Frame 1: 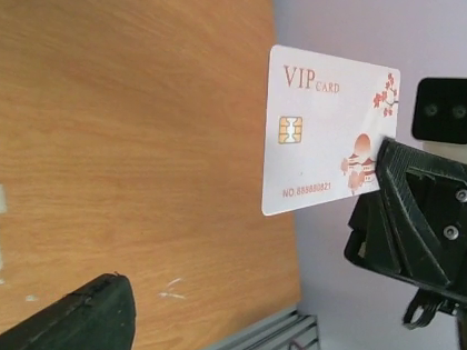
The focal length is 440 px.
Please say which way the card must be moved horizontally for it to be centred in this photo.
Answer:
Left.
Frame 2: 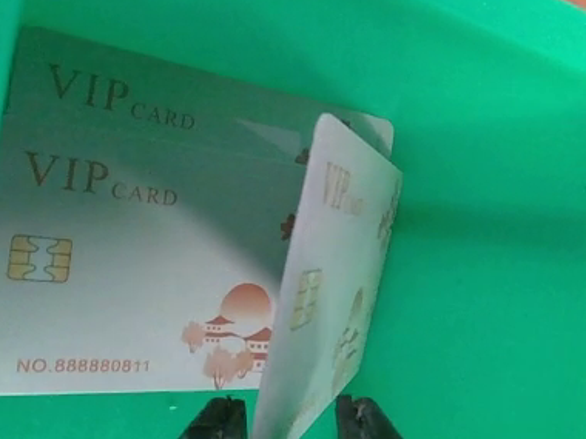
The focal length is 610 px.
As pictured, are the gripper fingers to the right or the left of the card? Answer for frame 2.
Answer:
Right.
